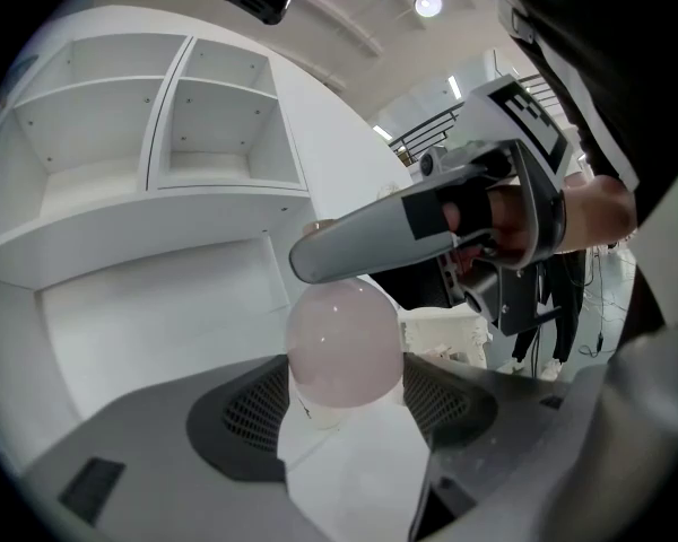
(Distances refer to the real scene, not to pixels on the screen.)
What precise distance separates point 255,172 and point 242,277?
1.076 ft

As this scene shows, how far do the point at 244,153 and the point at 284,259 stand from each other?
0.402 meters

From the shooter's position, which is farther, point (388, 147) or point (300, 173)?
point (388, 147)

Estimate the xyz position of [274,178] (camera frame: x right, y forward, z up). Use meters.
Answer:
(-0.167, 0.395, 0.237)

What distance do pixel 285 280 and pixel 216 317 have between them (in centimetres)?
21.6

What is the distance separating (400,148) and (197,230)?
173.92 inches

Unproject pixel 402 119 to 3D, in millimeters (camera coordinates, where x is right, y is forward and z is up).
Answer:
(1557, 3252, 3789)

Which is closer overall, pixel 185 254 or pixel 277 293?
pixel 185 254

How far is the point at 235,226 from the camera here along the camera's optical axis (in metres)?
0.353

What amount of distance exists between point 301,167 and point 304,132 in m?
0.630

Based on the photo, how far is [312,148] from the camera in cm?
74.2

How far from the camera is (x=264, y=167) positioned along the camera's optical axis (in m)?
0.419

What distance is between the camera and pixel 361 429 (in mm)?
417

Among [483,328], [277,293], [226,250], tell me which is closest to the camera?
[226,250]

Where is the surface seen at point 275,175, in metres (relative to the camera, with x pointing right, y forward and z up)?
(-0.162, 0.387, 0.242)

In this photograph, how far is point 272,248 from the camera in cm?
51.4

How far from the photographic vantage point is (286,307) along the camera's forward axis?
521 mm

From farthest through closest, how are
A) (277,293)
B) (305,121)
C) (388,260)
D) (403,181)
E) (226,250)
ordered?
(403,181)
(305,121)
(277,293)
(226,250)
(388,260)

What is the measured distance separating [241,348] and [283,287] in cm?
21.6

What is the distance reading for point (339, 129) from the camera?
3.183ft

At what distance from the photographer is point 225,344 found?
1.251ft

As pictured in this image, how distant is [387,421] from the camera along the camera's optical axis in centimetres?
49.0
